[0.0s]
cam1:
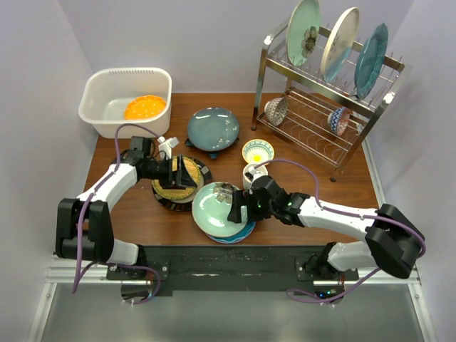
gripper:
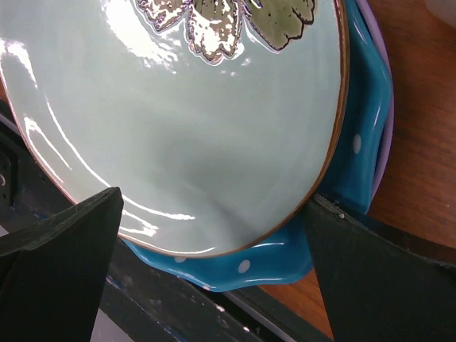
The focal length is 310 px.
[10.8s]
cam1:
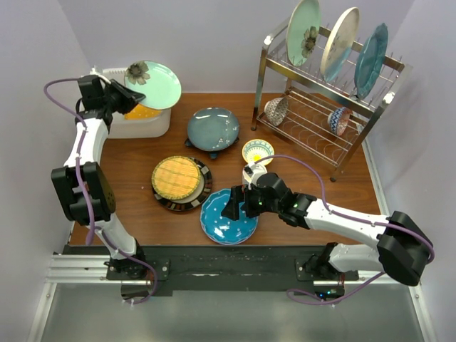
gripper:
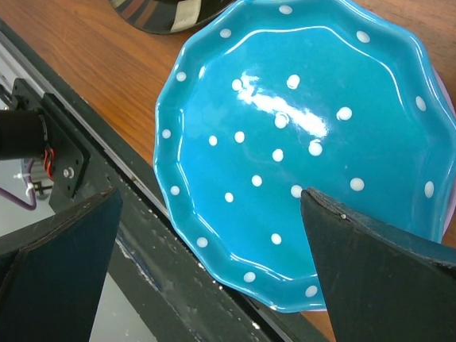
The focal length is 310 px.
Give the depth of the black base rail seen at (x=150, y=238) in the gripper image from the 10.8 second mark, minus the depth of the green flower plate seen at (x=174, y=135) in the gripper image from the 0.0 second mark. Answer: 14.8 centimeters
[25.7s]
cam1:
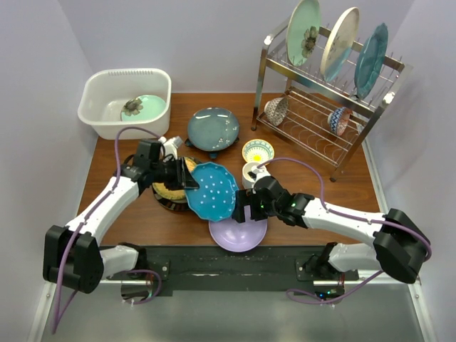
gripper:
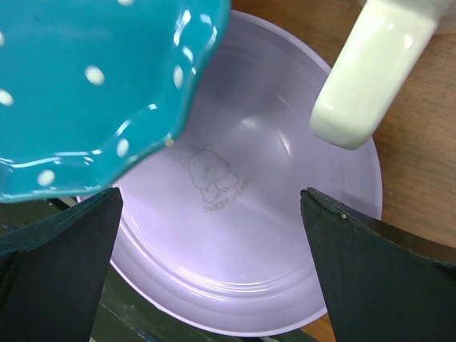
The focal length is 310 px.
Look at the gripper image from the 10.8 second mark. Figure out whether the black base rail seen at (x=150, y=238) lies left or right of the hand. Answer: left
